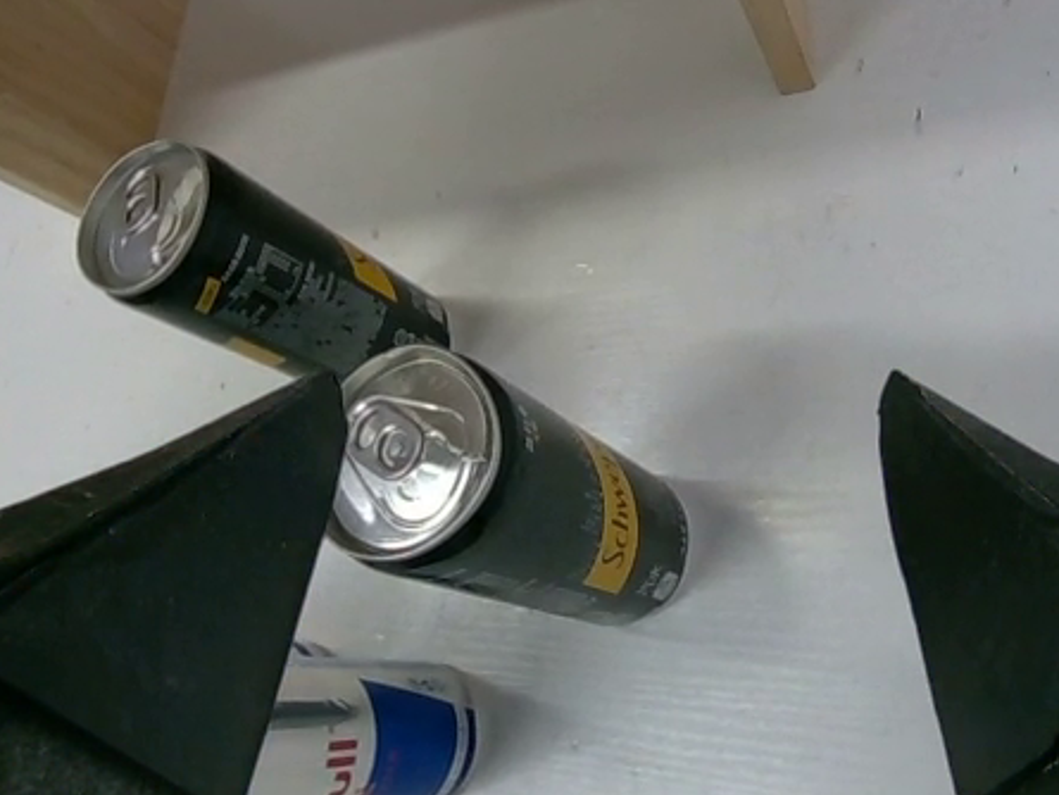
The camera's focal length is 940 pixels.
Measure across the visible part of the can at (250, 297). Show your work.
Real span ≈ 5.1 cm
Endpoints: (222, 343), (304, 214)
Span in pixels = √((304 − 222)² + (343 − 214)²) = 153 px
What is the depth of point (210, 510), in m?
0.106
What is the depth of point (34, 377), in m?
0.509
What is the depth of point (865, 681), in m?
0.304
